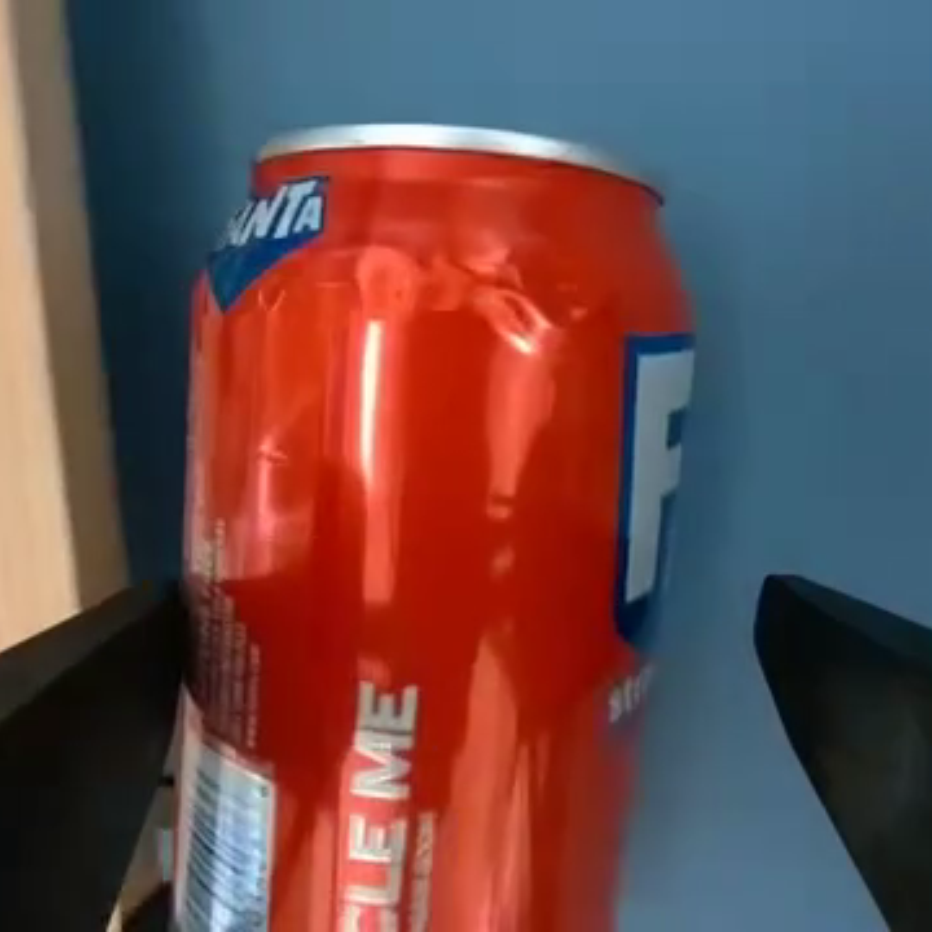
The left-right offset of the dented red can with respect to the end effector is 7 mm to the left.
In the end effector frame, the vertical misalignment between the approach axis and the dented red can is 27 mm up.
